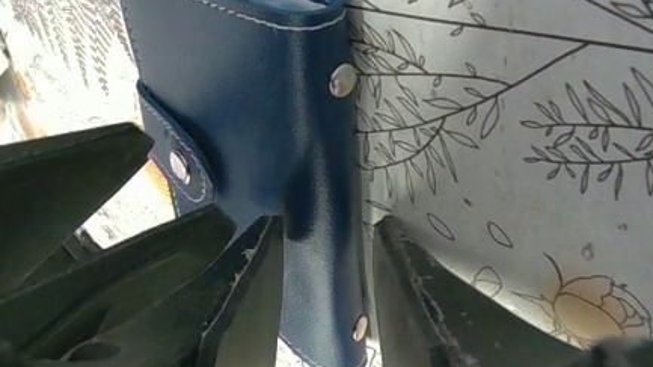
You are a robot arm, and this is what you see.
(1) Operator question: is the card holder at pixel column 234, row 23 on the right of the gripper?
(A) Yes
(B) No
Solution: B
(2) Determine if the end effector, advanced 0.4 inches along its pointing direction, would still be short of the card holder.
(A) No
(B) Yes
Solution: B
